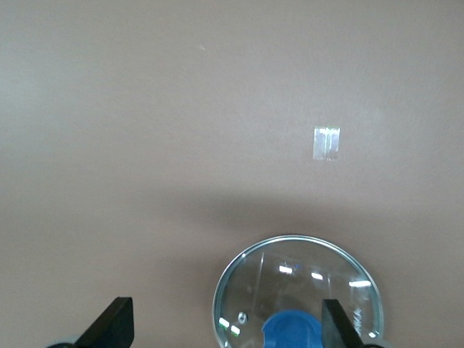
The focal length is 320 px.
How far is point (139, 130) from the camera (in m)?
0.339
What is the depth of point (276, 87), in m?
0.317
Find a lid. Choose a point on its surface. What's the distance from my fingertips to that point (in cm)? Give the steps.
Where the fingertips would meet: pixel (228, 304), depth ≈ 16.4 cm
Lid: pixel (273, 288), depth ≈ 32.9 cm
Ahead = object depth − fingertip depth = 32.9 − 16.4 = 16.5 cm
Right of the fingertips ≈ 3.5 cm
Down from the fingertips ≈ 4.5 cm
Distance = √(ahead² + right² + down²) = √(16.5² + 3.5² + 4.5²) = 17.5 cm
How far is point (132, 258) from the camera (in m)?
0.349
